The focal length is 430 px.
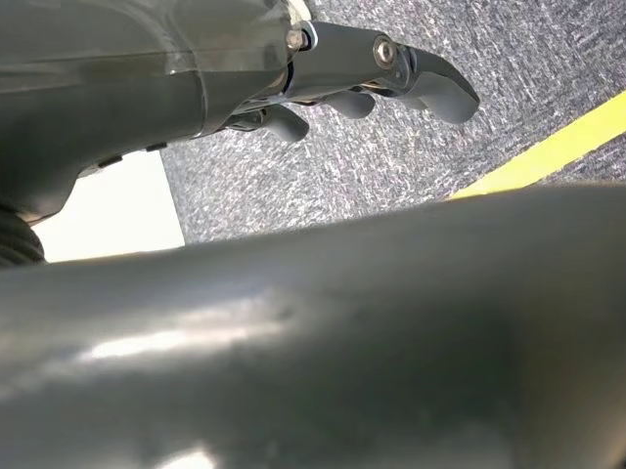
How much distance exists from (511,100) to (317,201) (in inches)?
13.94

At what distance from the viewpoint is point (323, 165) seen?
0.743 meters

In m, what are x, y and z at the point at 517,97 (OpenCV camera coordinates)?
(0.264, -0.177, 0.522)

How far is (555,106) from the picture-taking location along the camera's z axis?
49.3 centimetres

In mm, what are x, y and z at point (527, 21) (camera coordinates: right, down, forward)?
(272, -271, 512)

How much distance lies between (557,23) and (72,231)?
0.962 meters

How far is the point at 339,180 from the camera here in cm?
71.9

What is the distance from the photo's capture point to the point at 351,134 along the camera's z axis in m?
0.702

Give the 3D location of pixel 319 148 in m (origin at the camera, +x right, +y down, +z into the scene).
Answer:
(0.013, -0.152, 0.749)

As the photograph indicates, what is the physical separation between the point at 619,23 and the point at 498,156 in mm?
193

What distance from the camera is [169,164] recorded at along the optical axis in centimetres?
107.2

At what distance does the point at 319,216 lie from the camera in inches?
29.57

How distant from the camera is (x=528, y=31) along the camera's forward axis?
0.511 m

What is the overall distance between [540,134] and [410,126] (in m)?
0.187

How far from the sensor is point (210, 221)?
3.159ft

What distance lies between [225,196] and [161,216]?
23.1cm

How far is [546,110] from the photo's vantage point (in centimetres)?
50.0

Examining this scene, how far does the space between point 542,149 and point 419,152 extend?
0.172 meters
